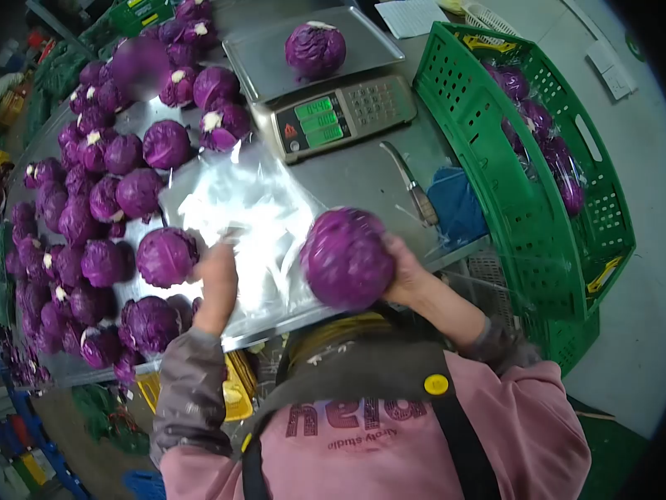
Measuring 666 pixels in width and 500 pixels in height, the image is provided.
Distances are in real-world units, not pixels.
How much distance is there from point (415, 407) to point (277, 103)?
0.52 meters

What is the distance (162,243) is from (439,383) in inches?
17.99

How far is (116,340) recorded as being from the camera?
0.43 m

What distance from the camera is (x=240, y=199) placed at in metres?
0.48

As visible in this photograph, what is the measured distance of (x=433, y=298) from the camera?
301 mm

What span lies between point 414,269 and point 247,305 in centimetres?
33.3

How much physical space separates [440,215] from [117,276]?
2.582ft

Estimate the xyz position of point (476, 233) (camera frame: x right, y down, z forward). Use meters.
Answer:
(0.308, -0.037, 0.485)

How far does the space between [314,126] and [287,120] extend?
54 mm

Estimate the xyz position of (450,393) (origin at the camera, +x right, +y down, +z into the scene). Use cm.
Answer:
(11.3, 13.1, 19.3)

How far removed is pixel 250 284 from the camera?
0.48 m

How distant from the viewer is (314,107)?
1.451 ft

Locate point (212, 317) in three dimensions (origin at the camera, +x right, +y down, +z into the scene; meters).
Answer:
(-0.159, 0.090, 0.304)

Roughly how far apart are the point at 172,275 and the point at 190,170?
0.24m

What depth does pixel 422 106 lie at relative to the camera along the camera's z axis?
536mm

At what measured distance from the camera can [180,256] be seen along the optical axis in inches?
15.56

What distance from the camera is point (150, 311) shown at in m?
0.38

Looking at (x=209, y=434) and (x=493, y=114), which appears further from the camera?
(x=493, y=114)

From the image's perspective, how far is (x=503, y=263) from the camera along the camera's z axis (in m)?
0.45
